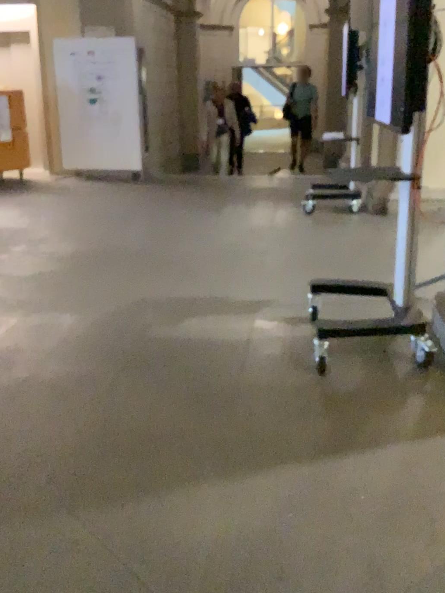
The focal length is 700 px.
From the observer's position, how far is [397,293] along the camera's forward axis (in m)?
3.56

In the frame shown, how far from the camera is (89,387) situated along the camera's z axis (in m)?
3.23

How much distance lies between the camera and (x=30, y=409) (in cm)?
302

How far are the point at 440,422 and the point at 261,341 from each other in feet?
3.87

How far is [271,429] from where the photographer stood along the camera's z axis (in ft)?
9.24

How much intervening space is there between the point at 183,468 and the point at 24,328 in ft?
5.97

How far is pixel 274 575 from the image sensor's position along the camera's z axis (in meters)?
1.97

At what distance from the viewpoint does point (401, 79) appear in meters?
2.81

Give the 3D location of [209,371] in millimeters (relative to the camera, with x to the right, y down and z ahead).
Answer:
(-62, 362, 3395)

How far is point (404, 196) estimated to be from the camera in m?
3.46

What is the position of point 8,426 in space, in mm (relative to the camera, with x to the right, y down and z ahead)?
(-872, 529, 2877)

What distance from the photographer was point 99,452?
266 cm

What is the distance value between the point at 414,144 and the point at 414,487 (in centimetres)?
168

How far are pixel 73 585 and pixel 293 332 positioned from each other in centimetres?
219

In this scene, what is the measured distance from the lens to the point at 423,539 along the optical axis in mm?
2106

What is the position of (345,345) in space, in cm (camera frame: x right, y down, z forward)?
(65, 25, 364)
